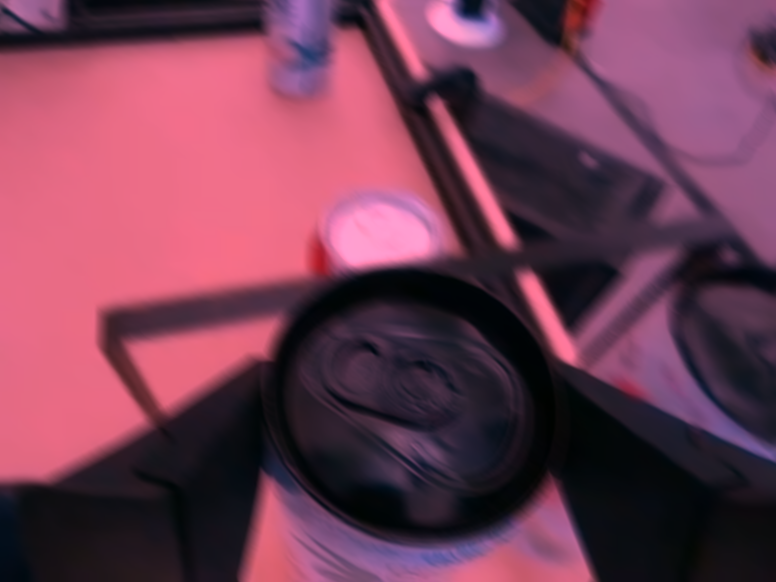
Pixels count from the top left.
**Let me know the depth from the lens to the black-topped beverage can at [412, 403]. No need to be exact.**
Around 9 cm

